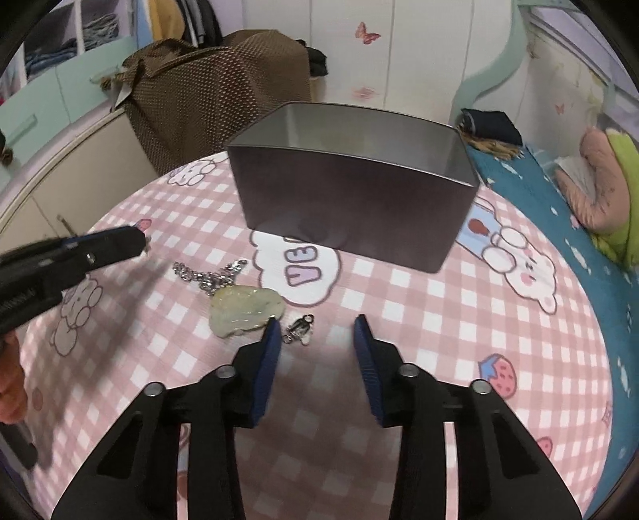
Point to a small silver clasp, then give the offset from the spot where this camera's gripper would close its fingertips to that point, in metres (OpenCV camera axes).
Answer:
(299, 329), offset (-0.009, -0.003, -0.001)

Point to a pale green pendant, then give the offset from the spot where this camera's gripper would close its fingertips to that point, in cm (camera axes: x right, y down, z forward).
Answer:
[247, 311], offset (-3.8, -1.2, 0.1)

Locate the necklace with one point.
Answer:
(223, 280)

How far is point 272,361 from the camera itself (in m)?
0.10

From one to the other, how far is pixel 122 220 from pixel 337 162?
23.2cm

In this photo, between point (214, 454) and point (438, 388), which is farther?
point (438, 388)

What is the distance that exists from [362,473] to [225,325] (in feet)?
0.34

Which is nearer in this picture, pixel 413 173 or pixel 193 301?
pixel 413 173

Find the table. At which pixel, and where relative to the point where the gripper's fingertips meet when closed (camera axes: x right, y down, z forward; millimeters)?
(439, 320), offset (71, -5, -2)

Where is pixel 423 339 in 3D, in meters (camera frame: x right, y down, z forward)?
(0.059, 0.040, 0.121)

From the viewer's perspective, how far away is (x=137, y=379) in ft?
0.35

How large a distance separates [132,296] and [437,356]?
7.95 inches

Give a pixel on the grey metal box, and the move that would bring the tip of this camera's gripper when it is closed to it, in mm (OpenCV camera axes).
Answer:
(351,209), offset (19, -68, 3)

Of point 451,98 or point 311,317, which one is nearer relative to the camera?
point 311,317

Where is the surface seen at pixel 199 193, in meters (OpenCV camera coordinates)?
(-0.112, -0.070, 0.212)

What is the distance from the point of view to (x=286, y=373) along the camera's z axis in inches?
4.51

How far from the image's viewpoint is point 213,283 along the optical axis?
0.15m

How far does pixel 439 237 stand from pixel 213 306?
13.5cm

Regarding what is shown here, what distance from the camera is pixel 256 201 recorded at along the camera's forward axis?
15.3cm

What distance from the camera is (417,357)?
0.380 feet

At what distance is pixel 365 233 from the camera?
14.2 cm

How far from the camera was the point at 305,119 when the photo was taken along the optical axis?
0.601 feet
